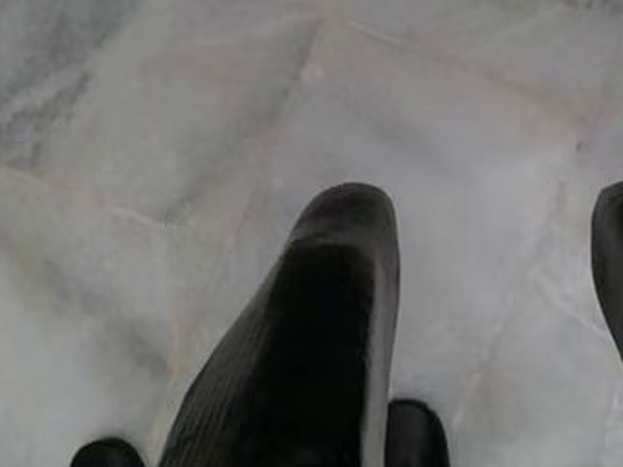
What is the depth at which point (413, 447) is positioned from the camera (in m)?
0.63

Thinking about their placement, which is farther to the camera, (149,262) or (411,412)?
(149,262)

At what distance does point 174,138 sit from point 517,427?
0.42 m

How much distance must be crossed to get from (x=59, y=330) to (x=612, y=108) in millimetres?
557

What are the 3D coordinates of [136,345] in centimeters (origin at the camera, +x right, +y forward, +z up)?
(-15.8, 71.9, -10.1)

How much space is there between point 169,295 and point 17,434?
185 millimetres

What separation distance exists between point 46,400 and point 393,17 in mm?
484

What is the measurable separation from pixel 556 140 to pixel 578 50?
9.2 centimetres

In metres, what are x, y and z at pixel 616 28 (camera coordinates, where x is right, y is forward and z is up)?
(0.290, 0.662, 0.194)

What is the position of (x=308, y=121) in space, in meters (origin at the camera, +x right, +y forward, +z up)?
(-0.002, 0.712, 0.107)

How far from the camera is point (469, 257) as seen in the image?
662 millimetres

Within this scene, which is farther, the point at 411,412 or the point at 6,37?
the point at 6,37

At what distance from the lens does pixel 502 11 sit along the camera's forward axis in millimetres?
686

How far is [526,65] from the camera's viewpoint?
26.55 inches

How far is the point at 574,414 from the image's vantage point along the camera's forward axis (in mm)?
624

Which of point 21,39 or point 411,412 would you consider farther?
point 21,39

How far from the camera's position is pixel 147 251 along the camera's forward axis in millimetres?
730

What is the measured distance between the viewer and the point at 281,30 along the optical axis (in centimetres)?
73.2

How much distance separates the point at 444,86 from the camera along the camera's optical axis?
68.8cm

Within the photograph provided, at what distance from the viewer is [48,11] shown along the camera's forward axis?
2.621 ft

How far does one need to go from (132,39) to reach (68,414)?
14.43 inches
